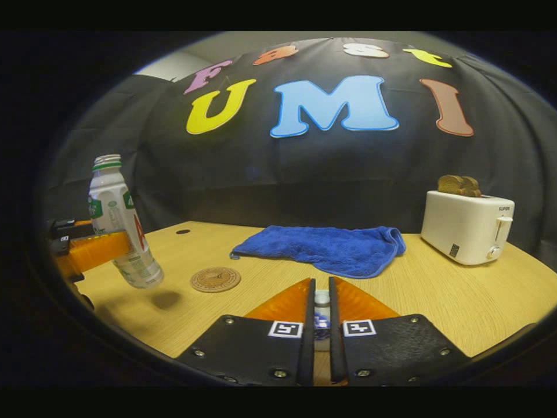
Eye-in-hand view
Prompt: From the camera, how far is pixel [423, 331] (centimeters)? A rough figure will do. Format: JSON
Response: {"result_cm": 3}

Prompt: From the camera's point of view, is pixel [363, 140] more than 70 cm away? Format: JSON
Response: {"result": false}

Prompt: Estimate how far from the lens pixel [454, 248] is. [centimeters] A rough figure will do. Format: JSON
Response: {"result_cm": 18}

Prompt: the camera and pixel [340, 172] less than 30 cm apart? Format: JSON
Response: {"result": false}

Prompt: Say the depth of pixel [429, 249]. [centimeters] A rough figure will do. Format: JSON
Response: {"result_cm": 27}

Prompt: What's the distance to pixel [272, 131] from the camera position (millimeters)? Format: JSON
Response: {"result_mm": 458}

